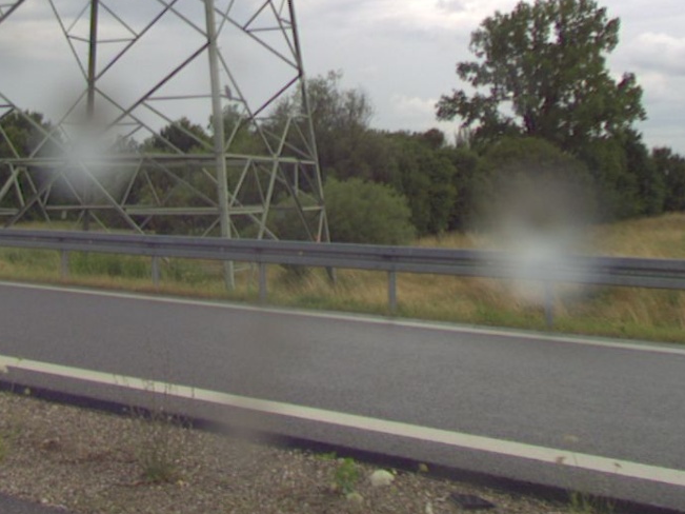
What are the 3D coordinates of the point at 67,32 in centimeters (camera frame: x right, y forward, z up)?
(-1008, 3730, 801)

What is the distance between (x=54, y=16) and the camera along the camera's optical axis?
3616 cm

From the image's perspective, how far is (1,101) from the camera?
100 ft

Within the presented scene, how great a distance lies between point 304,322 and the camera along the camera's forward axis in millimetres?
11742

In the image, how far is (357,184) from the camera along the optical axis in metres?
55.9

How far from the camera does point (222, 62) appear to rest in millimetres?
29530

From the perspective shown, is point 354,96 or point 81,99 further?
point 354,96

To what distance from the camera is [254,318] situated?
39.8ft

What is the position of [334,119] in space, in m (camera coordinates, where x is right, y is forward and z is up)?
(-0.56, 61.56, 7.77)

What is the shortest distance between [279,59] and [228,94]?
8269 millimetres

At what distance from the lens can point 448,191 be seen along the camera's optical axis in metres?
80.2

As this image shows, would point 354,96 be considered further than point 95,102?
Yes

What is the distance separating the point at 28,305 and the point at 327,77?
2009 inches

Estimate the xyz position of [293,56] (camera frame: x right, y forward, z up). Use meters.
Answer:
(-1.75, 36.36, 6.78)

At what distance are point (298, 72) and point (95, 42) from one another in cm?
828

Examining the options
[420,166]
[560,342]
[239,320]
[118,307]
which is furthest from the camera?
[420,166]

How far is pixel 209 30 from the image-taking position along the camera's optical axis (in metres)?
29.0

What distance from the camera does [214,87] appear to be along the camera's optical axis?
28733mm

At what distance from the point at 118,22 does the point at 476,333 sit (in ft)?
100

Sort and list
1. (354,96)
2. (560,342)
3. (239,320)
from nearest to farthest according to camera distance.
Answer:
1. (560,342)
2. (239,320)
3. (354,96)

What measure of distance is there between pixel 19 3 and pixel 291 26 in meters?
9.56

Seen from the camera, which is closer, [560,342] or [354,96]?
[560,342]

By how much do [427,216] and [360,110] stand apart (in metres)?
17.1
